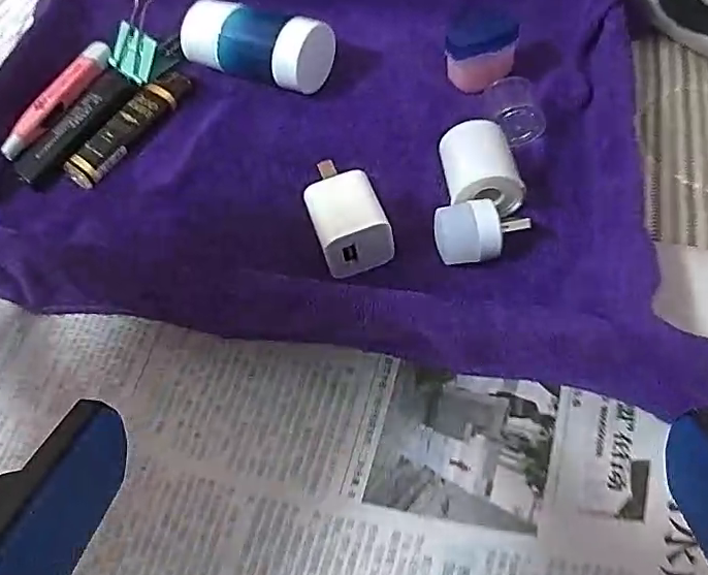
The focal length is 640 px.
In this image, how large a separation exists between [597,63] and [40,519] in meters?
0.277

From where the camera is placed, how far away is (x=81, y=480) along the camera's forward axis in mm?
94

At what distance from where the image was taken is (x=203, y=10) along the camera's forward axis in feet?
0.974

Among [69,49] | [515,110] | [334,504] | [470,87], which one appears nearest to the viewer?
[334,504]

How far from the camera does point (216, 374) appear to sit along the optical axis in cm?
24.2

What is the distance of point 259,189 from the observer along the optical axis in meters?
0.278

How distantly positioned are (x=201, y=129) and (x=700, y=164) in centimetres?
24.1

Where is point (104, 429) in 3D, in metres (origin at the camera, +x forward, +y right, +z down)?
(0.104, -0.044, 0.026)

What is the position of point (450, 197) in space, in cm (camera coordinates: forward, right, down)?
(24.5, 3.8, -3.5)

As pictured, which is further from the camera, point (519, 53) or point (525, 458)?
point (519, 53)

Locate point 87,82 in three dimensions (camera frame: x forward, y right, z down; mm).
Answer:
(330, -156, -114)

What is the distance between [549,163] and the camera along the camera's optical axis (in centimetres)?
26.2

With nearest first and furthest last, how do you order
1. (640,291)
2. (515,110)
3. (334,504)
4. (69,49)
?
(640,291) < (334,504) < (515,110) < (69,49)

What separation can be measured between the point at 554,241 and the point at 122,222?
0.190m

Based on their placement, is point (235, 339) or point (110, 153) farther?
point (110, 153)

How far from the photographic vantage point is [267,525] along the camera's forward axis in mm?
210

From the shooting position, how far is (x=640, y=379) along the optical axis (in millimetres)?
203

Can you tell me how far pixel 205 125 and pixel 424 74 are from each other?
0.367 ft

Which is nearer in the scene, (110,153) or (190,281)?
(190,281)

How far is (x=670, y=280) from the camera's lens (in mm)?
230

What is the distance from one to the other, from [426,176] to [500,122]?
0.040 metres

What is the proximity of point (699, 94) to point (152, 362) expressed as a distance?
0.292m

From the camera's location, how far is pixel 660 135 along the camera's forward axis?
0.273 meters
